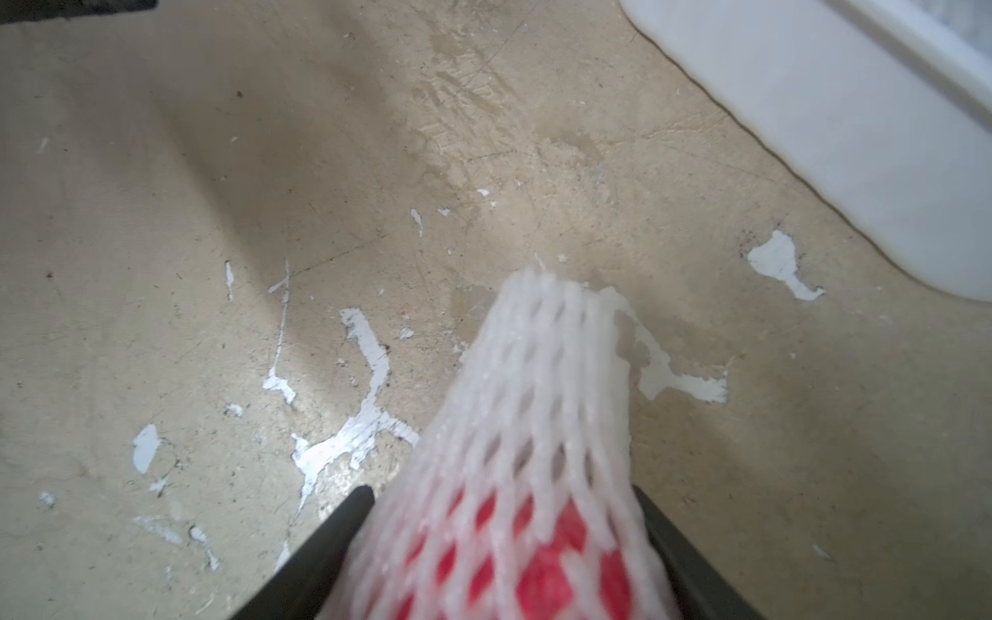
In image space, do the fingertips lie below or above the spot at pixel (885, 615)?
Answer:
above
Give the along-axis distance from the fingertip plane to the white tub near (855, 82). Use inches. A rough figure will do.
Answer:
~3 in
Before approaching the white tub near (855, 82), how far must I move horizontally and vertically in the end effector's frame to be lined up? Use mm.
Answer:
114 mm to the right, 98 mm up
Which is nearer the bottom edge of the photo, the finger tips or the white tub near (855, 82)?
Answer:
the finger tips
